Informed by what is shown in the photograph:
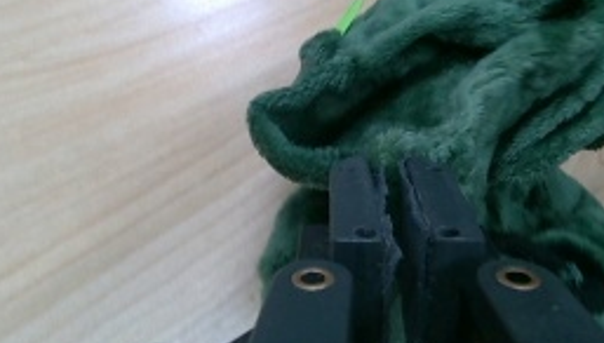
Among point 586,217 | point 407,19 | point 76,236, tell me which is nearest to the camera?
point 407,19

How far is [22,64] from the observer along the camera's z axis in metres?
0.259

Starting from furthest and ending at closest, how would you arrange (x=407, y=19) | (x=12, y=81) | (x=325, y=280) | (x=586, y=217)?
(x=12, y=81), (x=586, y=217), (x=407, y=19), (x=325, y=280)

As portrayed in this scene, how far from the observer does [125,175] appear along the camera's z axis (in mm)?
228

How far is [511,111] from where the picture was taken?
139mm

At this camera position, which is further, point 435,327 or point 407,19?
point 407,19

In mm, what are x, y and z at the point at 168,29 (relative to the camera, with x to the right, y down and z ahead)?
(-72, -77, 281)

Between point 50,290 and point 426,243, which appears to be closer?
point 426,243

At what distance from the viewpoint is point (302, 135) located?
5.83 inches

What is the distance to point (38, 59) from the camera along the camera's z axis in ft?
0.858

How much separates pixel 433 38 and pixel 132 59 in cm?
17.2

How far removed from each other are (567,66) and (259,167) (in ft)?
0.447

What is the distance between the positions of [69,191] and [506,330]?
8.03 inches

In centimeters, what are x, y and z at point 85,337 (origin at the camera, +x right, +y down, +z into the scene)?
(-7.8, 6.0, 19.0)

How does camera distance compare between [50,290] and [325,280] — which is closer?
[325,280]

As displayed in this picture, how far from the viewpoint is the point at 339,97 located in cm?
14.2

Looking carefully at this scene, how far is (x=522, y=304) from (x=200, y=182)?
0.598 feet

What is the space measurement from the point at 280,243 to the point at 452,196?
12.6 cm

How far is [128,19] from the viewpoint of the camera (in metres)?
0.283

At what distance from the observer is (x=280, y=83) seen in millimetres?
266

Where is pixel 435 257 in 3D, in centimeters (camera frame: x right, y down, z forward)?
(2.0, 1.3, 7.5)

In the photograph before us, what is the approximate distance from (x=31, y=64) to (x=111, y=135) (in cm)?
6.2

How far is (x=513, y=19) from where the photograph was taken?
0.155m
